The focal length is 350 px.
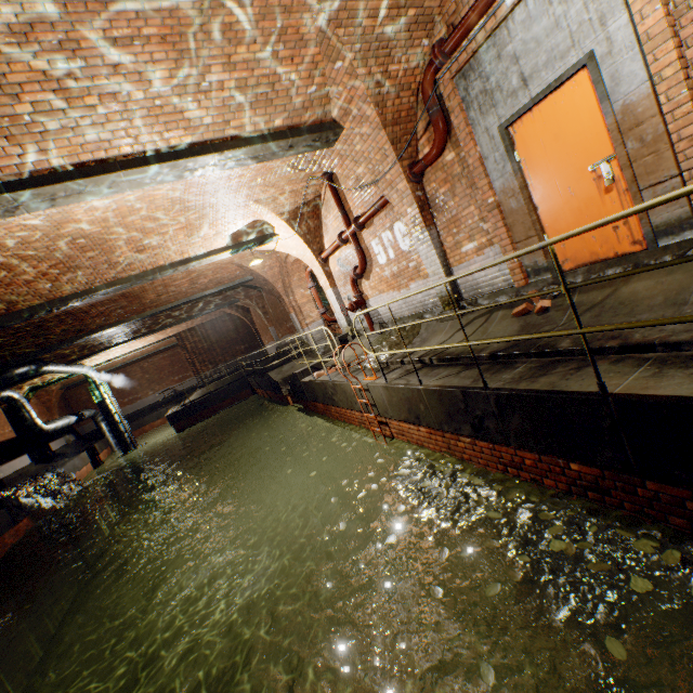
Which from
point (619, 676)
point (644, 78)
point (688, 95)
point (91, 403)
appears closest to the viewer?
point (688, 95)

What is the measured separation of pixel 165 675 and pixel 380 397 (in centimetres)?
944

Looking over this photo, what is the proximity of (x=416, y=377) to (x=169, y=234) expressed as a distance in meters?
6.64

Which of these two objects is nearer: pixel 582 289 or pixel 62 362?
pixel 582 289

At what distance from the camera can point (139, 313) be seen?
1319 centimetres

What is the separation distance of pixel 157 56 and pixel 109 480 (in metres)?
24.7

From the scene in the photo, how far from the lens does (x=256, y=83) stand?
454 centimetres

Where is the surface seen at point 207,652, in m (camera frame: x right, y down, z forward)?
(-3.60, 7.91, 8.96)

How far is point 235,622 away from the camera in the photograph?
9562 mm

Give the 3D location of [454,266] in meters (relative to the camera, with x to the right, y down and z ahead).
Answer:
(2.06, -1.52, 6.63)

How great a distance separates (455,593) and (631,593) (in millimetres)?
4194

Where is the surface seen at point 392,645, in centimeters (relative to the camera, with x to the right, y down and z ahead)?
(92, 595, 689)

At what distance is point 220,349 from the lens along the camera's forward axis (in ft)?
77.7

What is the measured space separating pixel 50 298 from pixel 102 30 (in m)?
6.96

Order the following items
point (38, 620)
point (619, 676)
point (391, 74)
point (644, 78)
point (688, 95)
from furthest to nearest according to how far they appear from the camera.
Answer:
point (38, 620), point (391, 74), point (619, 676), point (644, 78), point (688, 95)

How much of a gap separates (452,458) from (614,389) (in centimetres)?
277

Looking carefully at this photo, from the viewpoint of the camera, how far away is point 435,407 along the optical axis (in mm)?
4883

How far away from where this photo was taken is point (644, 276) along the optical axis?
3.94 metres

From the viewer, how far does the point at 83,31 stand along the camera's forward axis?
3.18 metres

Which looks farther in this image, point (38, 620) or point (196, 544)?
point (196, 544)

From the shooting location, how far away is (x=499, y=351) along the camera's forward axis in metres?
4.67

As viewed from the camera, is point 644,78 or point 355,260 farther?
point 355,260

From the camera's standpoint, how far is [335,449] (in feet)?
36.0
